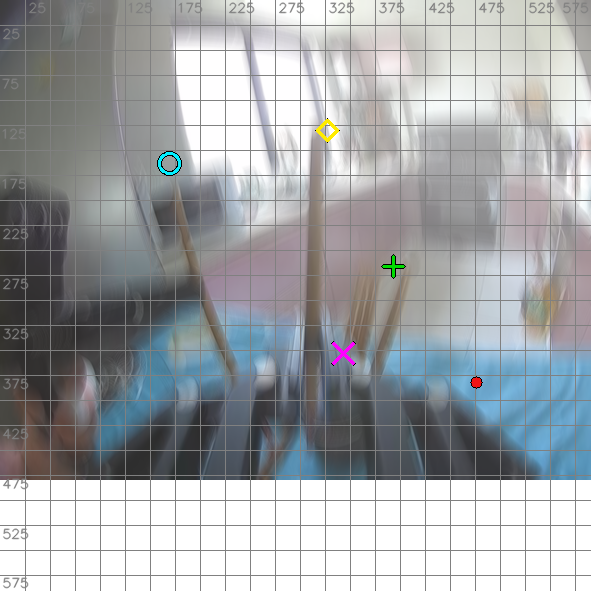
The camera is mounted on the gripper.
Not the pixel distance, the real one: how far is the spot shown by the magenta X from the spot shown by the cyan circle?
141 cm
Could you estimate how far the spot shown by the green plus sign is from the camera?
203 cm
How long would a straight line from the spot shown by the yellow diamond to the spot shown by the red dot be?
246 cm
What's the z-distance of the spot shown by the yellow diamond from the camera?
232 cm
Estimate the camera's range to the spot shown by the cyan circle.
121 cm
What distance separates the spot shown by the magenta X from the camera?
9 cm
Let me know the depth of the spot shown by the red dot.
23 cm
